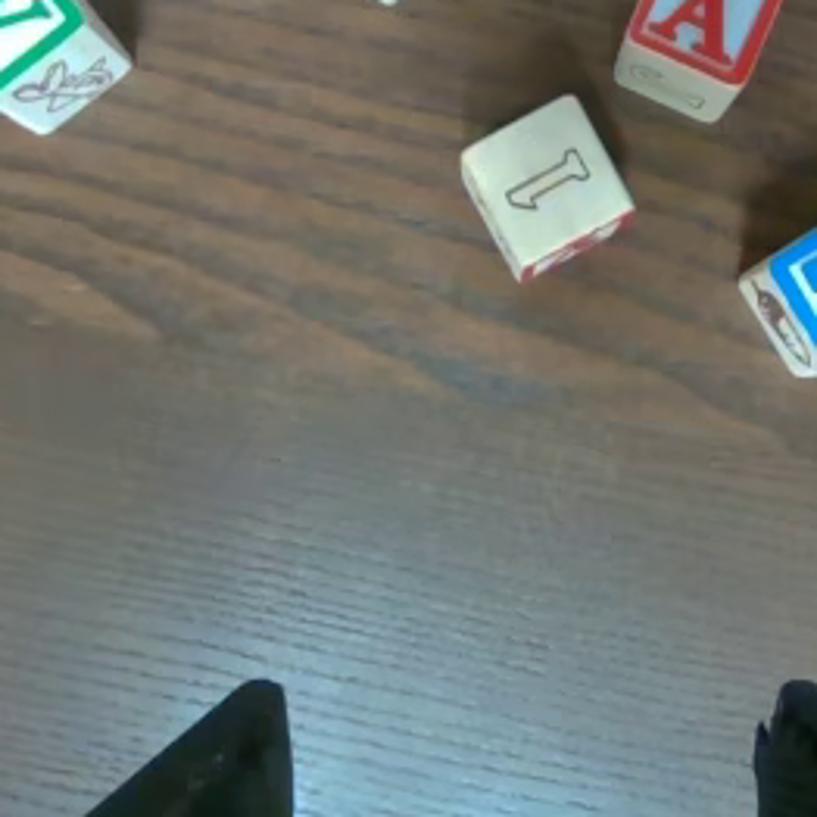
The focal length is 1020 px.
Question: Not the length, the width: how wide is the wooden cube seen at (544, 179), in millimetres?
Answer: Roughly 31 millimetres

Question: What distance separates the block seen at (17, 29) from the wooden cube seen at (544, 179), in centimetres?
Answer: Roughly 12.2 centimetres

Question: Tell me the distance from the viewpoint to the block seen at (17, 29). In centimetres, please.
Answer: Roughly 22.5 centimetres

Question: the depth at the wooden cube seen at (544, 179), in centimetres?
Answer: Roughly 22.6 centimetres

